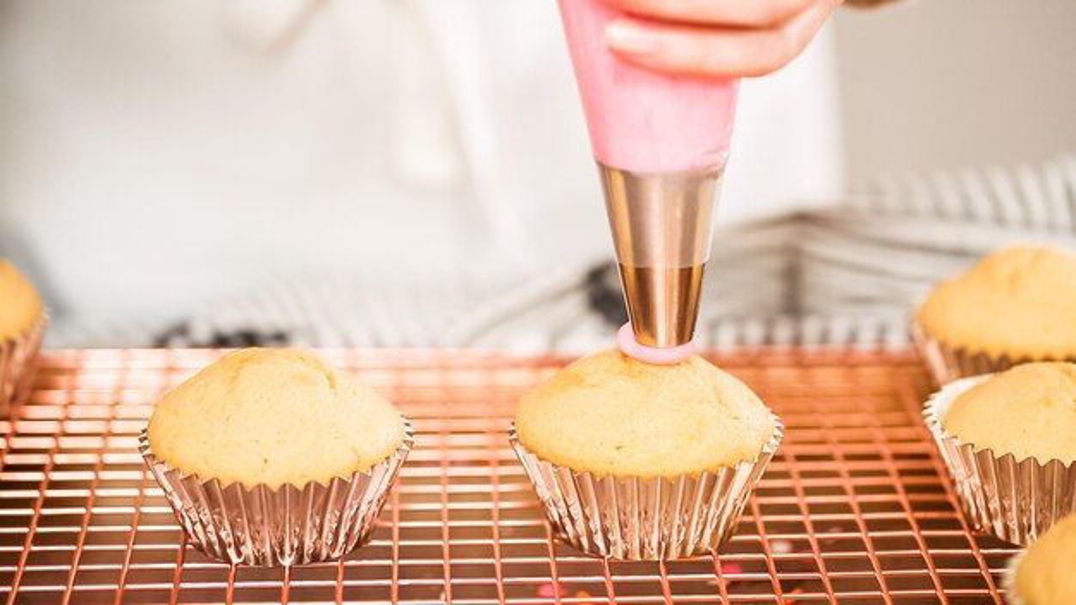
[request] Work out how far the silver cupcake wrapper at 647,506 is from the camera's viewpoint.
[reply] 59.4 centimetres
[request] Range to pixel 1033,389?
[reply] 61.1 centimetres
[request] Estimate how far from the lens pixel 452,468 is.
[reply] 61.9 centimetres
